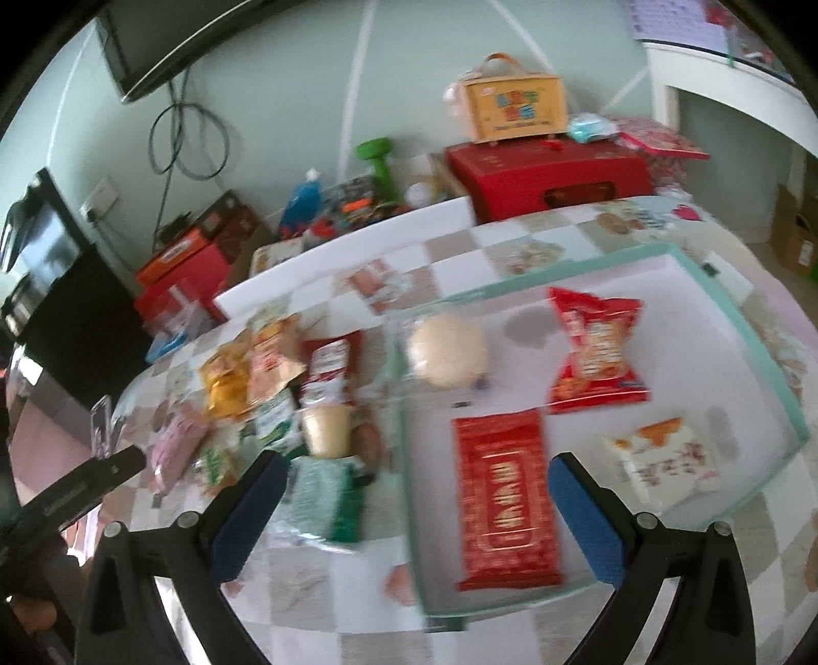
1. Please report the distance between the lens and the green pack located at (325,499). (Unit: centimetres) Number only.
18.4
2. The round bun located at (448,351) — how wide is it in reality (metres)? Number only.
0.058
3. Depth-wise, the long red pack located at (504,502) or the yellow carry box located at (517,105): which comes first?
long red pack
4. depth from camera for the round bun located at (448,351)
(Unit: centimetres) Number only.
21.1
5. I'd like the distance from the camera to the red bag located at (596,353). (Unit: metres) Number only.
0.164
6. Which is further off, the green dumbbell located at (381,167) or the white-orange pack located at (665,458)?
green dumbbell
